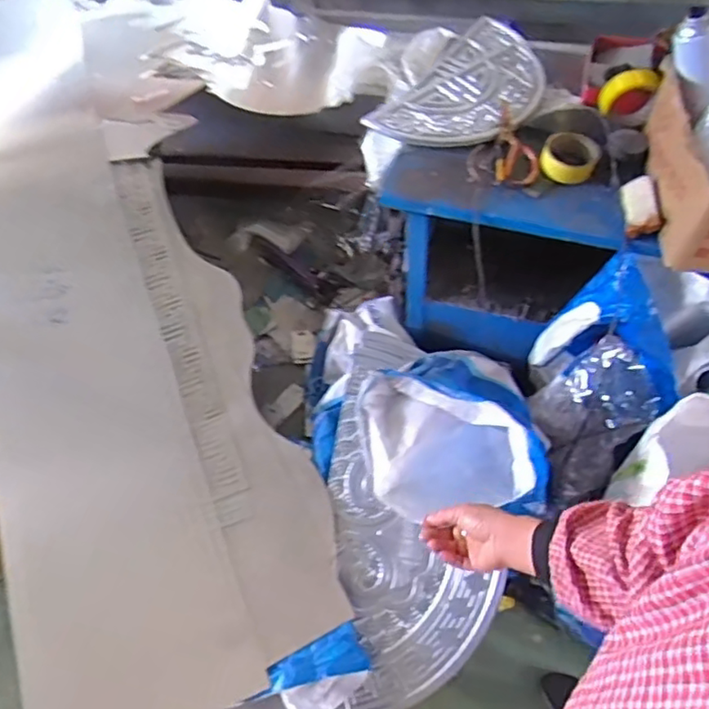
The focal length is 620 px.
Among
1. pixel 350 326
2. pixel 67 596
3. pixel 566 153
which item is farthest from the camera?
pixel 350 326

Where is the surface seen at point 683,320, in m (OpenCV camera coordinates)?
(0.561, -0.058, 1.064)

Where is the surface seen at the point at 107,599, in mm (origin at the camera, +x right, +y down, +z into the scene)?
(-472, 467, 1190)

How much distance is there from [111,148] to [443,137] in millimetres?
1053

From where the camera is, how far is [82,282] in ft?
4.80

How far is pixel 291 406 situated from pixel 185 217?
72.9 cm

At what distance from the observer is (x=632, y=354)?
107.8cm

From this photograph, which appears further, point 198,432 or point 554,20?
point 554,20

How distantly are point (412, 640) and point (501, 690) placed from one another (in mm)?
193

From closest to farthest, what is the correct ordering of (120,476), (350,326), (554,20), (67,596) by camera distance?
(67,596)
(120,476)
(350,326)
(554,20)

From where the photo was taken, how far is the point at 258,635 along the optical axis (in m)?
1.21

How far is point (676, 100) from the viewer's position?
915 millimetres

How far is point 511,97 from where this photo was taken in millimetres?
1164

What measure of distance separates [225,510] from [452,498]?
486 millimetres

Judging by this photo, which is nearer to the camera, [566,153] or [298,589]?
[566,153]

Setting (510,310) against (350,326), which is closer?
(510,310)

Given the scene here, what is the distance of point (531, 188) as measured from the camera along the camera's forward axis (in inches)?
41.17

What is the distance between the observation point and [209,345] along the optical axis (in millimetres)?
1474

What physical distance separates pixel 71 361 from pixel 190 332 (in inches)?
10.62

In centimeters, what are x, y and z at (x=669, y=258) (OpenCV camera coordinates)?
(46.8, -14.3, 92.6)

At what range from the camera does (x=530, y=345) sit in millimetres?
1298

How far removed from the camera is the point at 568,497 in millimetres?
1129

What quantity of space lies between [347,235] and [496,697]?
3.900ft
